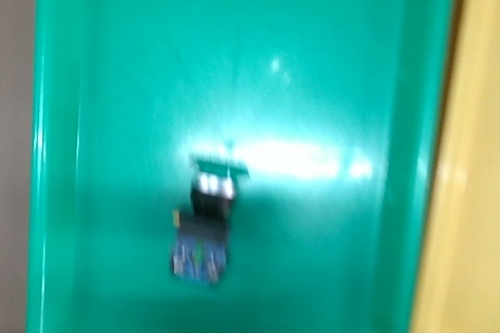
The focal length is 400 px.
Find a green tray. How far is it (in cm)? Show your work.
Location: (299, 73)
Edge pixels: (32, 178), (427, 191)
Size in the image = √((427 - 32)² + (191 - 178)²) = 395 px
Actual size ≈ 24.9 cm
Distance from the camera = focal length × actual size / size in the image = 400 × 24.9 / 395 = 25.2 cm
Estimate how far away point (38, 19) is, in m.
0.248
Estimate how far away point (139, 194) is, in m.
0.277
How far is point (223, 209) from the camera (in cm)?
24.8
